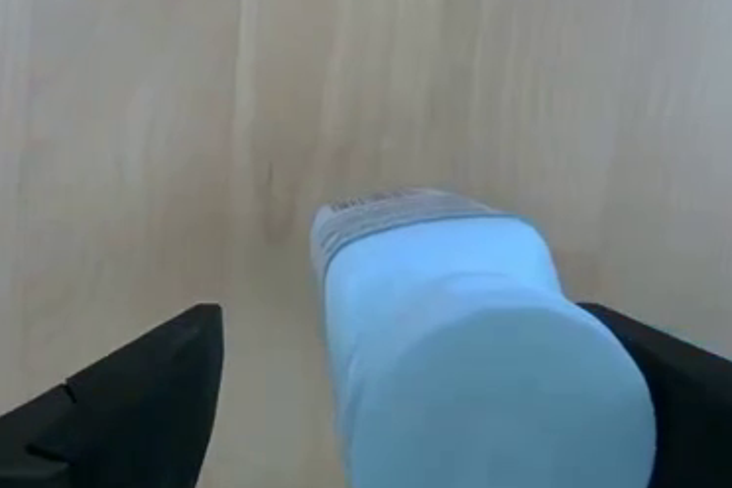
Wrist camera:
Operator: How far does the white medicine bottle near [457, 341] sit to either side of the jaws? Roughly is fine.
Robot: right: 3 millimeters
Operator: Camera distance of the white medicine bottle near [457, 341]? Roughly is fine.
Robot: 70 millimeters
